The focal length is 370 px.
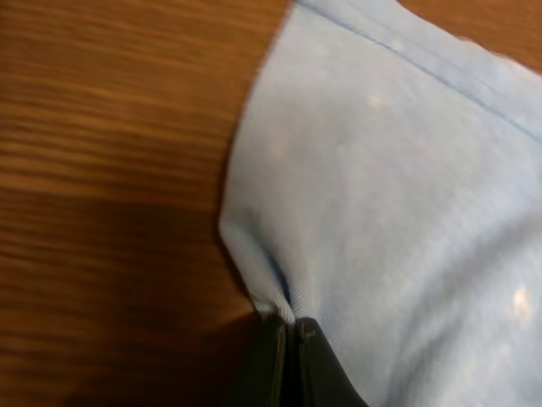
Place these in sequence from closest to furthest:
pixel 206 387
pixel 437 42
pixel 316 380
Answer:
1. pixel 316 380
2. pixel 206 387
3. pixel 437 42

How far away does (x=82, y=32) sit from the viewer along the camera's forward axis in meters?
0.11

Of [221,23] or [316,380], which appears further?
[221,23]

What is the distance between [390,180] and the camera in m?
0.11

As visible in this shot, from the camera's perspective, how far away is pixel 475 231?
10.9cm

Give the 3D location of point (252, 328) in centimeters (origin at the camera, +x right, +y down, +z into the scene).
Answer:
(-0.5, 3.4, 10.1)

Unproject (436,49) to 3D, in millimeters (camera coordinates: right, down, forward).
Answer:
(55, -51, 118)

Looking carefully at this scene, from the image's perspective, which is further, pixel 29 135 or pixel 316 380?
pixel 29 135

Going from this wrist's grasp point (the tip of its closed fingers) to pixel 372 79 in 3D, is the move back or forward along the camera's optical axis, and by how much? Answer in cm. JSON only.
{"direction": "forward", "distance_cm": 1.9}

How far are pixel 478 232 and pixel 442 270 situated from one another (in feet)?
0.06

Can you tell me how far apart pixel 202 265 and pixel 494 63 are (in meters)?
0.12

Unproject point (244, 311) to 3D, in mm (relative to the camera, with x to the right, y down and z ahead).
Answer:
(-7, 30, 101)

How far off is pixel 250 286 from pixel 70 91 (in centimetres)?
7.6

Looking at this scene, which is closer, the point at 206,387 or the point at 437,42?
the point at 206,387

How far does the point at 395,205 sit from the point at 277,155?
1.51 inches

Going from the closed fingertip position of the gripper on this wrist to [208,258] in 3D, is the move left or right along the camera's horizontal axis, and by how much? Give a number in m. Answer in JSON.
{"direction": "left", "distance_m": 0.022}

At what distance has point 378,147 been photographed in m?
0.11

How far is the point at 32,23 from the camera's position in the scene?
0.11 meters

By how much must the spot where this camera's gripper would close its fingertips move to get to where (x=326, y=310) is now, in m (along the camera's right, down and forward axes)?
(0.011, -0.004, 0.006)

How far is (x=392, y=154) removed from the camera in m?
0.11

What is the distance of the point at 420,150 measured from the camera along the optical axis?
0.11 metres

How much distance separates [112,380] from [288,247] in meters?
0.06

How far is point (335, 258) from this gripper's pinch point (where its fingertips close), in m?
0.03

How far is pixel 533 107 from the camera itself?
11.7 centimetres

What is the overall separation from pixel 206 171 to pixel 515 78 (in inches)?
4.21

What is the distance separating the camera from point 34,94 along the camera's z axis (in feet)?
0.35

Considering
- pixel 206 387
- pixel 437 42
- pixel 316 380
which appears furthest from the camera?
pixel 437 42
